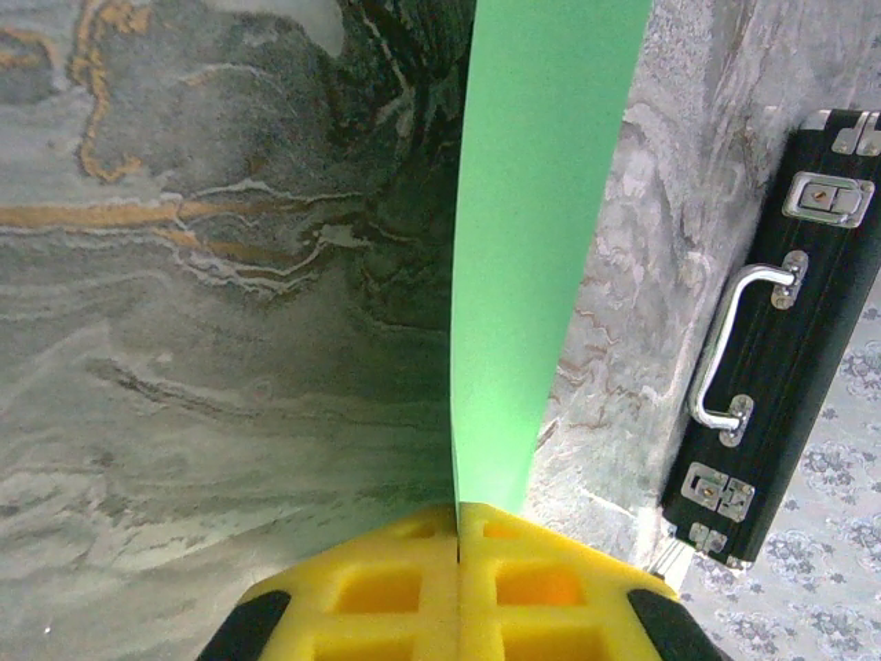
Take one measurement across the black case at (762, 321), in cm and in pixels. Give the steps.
True size ≈ 8.2 cm
Edge pixels: (720, 303), (842, 355)
Size in the image = √((842 − 720)² + (355 − 303)²) = 133 px
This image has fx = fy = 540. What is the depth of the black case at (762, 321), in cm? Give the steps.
Depth = focal length × true size ÷ size in the image = 540 × 8.2 ÷ 133 = 33.3 cm
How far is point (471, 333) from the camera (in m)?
0.110
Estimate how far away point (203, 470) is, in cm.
8.1
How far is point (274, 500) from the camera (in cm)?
9.5
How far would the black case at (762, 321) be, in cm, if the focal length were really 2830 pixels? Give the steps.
Depth = focal length × true size ÷ size in the image = 2830 × 8.2 ÷ 133 = 174.5 cm
